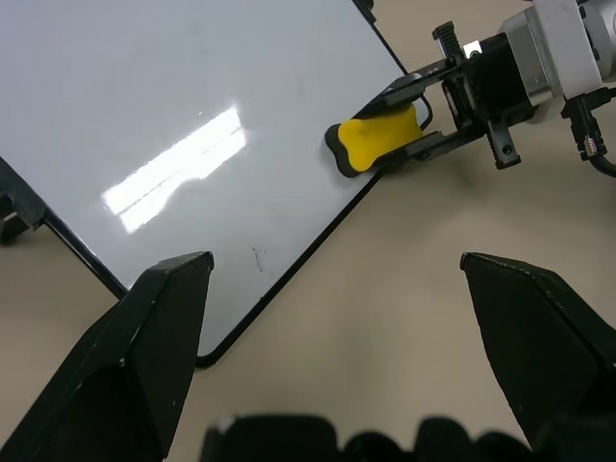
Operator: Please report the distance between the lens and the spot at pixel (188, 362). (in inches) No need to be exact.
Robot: Roughly 3 in from the viewpoint.
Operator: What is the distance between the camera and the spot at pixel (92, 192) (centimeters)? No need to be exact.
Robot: About 16 cm from the camera.
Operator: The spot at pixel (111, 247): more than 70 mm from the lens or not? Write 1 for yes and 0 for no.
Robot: 1
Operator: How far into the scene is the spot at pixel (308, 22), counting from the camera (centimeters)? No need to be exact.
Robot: The depth is 26 cm.
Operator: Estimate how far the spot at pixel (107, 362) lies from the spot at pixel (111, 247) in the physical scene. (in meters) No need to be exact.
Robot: Around 0.12 m.
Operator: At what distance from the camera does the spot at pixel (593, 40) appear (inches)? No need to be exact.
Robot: Around 7 in.
